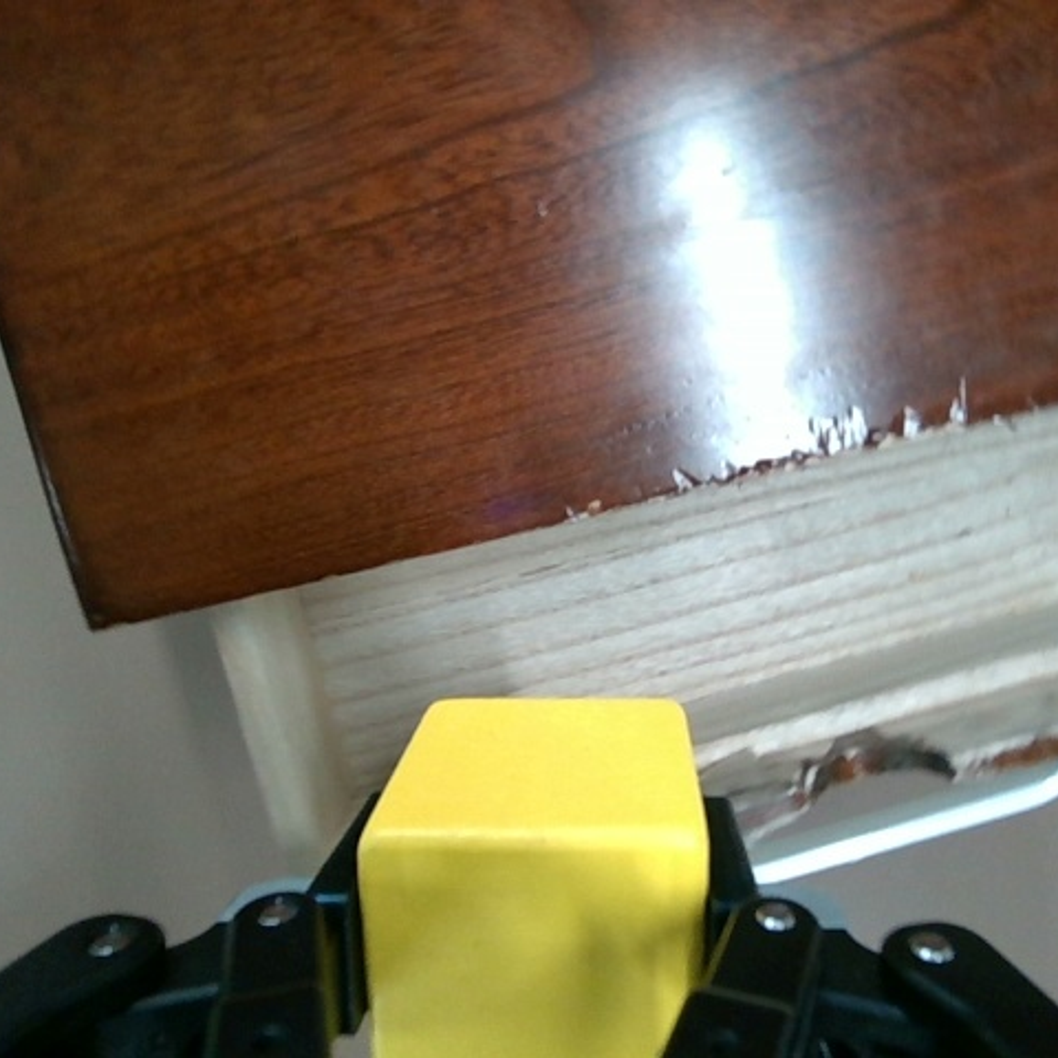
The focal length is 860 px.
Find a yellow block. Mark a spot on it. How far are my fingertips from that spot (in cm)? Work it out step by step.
Where the fingertips would meet: pixel (555, 842), depth ≈ 16.4 cm
Yellow block: pixel (534, 849), depth ≈ 12.0 cm
Ahead = object depth − fingertip depth = 12.0 − 16.4 = -4.4 cm
Right of the fingertips ≈ 0.0 cm
Down from the fingertips ≈ -1.5 cm
Total distance = √(ahead² + right² + down²) = √((-4.4)² + 0.0² + (-1.5)²) = 4.6 cm
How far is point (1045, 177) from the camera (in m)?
0.198
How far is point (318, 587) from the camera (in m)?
0.275
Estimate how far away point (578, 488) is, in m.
0.193
